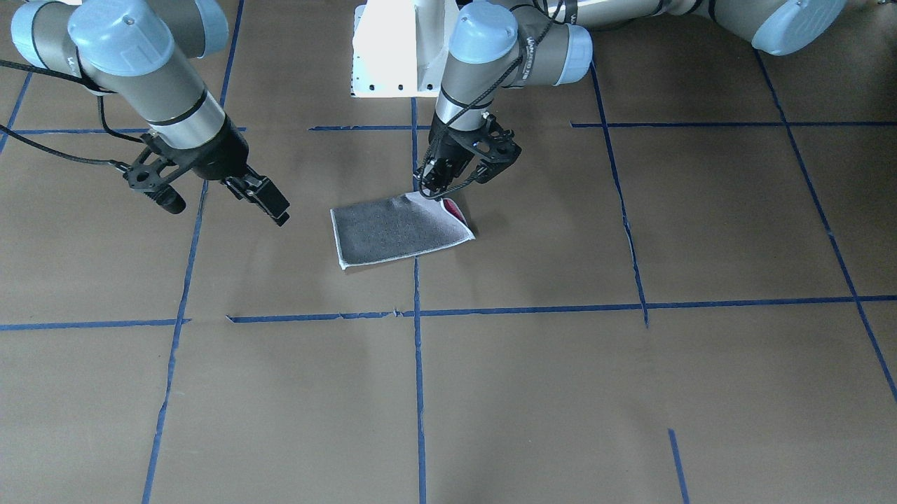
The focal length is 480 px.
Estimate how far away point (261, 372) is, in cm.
78.3
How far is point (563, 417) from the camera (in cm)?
77.6
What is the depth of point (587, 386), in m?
0.80
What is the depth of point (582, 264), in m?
0.88
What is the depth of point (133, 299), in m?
0.82
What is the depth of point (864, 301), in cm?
88.0
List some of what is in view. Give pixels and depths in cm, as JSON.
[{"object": "pink towel", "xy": [408, 224], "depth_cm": 88.9}]
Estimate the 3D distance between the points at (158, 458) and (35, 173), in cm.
60.4
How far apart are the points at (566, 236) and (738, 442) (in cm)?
43.5
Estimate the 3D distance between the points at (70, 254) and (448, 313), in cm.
67.1
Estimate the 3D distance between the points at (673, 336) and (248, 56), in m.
1.03
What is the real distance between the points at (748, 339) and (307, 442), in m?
0.76
